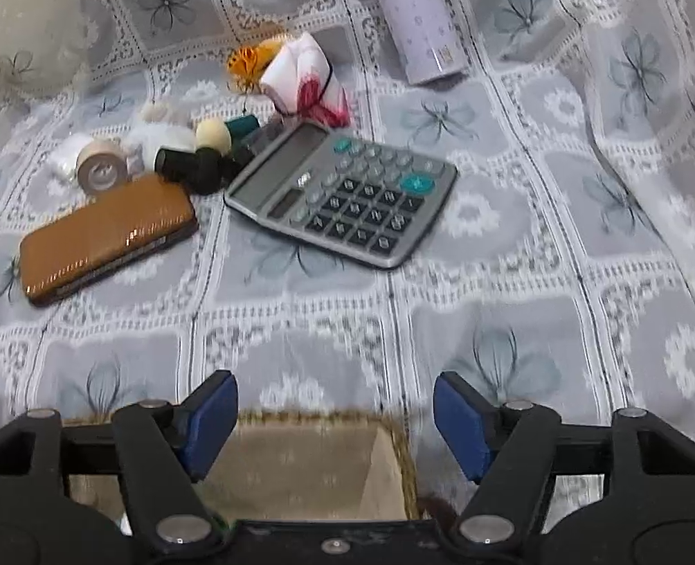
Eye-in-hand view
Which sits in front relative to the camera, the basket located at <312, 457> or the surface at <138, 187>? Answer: the basket located at <312, 457>
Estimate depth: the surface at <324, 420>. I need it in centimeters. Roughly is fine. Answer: ~28 cm
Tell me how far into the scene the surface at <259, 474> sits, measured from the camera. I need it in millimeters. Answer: ~296 mm
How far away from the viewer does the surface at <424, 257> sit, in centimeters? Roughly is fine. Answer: ~33 cm
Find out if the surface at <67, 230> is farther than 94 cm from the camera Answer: no
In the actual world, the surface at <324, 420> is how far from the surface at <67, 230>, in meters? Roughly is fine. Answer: ~0.26 m
